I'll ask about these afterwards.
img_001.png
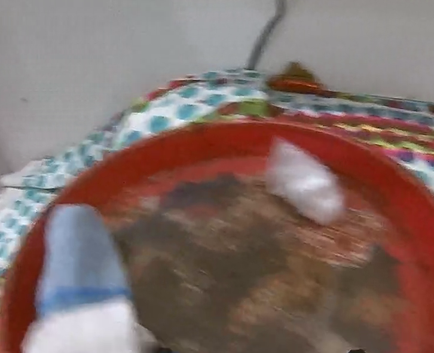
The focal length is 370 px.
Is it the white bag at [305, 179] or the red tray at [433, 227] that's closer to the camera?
The red tray.
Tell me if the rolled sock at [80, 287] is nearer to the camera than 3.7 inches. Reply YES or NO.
NO.
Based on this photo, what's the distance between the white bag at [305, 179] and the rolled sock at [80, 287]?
7.0 inches.
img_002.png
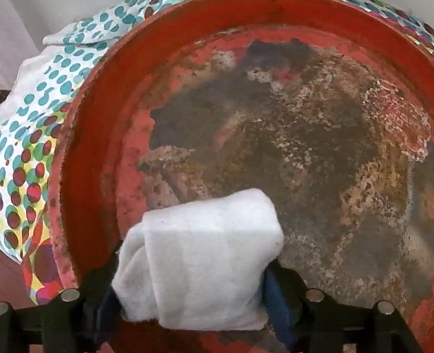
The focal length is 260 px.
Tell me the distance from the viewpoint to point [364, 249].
5.1 inches.
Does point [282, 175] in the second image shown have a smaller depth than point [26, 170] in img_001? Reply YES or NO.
YES.
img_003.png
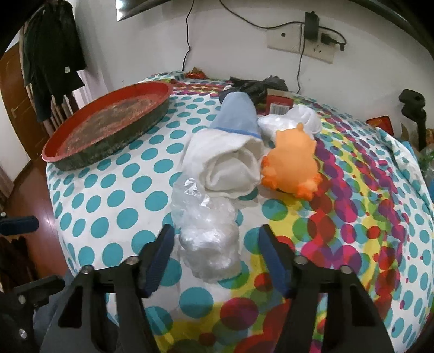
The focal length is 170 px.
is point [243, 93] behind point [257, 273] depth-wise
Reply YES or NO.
YES.
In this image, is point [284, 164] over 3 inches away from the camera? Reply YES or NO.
YES.
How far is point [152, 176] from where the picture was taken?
7.1 inches.
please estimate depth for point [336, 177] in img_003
6.6 inches.
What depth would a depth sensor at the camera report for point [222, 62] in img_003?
15.5 inches.
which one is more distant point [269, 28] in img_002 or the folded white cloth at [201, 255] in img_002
Point [269, 28] in img_002.
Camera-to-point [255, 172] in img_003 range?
5.2 inches.
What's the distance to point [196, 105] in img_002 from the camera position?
6.6 inches.
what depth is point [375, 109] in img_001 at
16.8 inches.
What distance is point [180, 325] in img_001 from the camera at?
8.7 inches.
